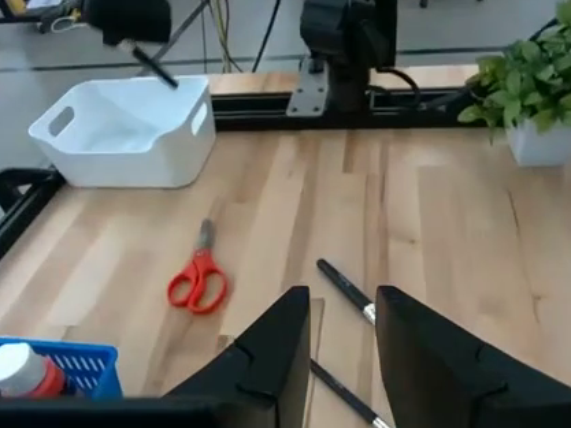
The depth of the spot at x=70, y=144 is 23 inches.
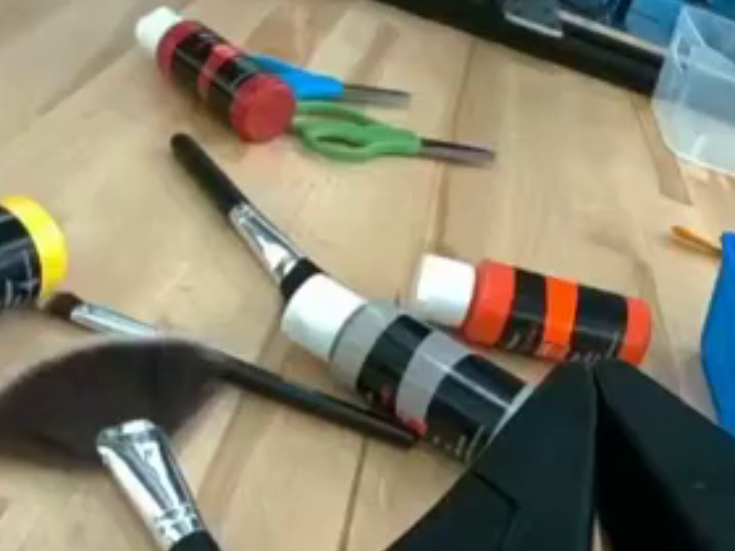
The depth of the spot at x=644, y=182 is 21 inches.
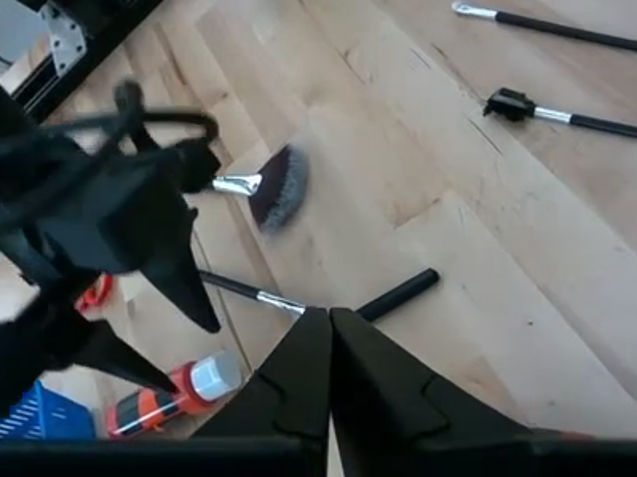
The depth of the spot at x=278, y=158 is 15 inches.
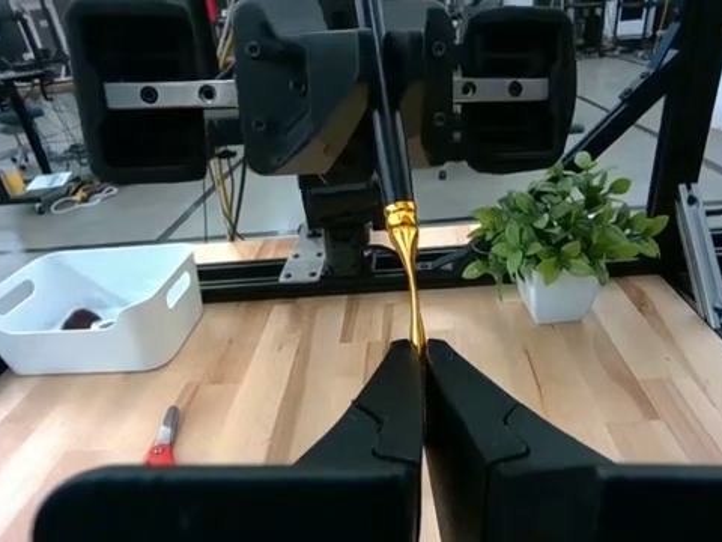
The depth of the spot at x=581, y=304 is 18 inches.
